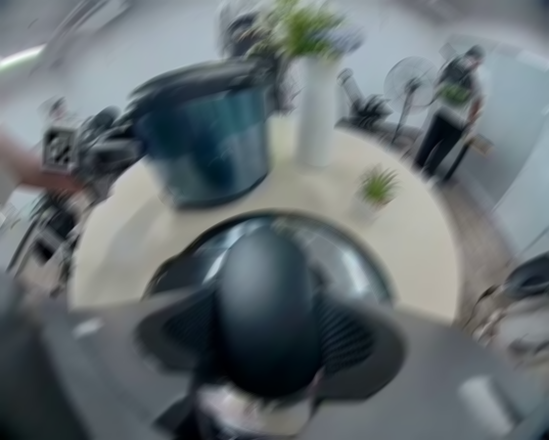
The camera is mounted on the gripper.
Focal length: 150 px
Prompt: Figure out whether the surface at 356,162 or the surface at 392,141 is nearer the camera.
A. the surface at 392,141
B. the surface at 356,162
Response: B.

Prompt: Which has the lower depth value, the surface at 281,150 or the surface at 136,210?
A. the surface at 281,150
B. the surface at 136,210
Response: B.

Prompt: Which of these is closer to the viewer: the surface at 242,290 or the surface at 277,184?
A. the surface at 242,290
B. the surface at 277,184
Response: A.

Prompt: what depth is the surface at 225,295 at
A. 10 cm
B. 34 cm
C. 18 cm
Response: A.

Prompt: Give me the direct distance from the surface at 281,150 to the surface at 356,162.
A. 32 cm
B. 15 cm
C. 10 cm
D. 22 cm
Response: D.

